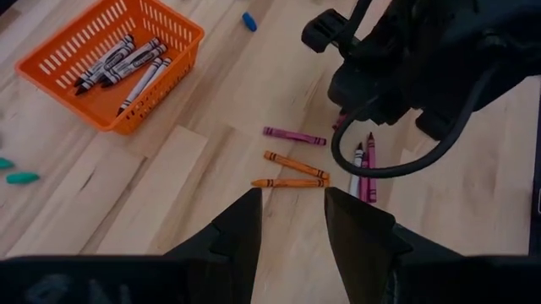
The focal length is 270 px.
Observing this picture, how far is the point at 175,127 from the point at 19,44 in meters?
0.210

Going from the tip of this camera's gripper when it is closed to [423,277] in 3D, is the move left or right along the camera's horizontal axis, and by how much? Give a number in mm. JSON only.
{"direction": "right", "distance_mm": 17}

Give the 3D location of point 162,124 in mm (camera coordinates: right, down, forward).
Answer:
(-129, -35, 321)

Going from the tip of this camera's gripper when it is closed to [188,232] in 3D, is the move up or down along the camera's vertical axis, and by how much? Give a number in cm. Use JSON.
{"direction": "down", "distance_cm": 6.4}

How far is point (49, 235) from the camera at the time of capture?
26.8 centimetres

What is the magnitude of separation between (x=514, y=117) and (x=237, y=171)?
0.427 m

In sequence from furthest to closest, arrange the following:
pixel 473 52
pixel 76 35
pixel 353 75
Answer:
pixel 76 35, pixel 353 75, pixel 473 52

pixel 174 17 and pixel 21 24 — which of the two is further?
pixel 21 24

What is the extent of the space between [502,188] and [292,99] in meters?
0.313

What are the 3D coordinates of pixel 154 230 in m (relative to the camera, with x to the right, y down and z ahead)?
(-0.124, 0.079, 0.285)

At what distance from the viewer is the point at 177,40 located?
332mm

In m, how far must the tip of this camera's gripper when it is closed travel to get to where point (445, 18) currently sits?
0.137

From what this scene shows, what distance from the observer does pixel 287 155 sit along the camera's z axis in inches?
13.16

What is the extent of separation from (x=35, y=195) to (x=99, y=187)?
0.196ft

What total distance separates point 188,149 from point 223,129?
1.87 inches

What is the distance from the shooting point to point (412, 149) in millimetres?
366

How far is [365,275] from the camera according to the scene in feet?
0.235

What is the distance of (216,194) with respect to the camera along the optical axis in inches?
12.07

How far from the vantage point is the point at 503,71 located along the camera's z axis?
153 mm

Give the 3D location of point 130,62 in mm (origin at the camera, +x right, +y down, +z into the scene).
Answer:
(-170, -111, 327)

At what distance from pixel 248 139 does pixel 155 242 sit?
0.152 m

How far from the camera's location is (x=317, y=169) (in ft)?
1.084

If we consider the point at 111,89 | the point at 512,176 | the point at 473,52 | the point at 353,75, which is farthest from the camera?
the point at 512,176

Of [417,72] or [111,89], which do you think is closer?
[417,72]

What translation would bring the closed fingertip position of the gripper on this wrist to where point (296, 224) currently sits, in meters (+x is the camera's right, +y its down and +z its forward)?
(0.017, 0.060, 0.202)

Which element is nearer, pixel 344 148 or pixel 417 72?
pixel 417 72

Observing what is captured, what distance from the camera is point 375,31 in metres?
0.237
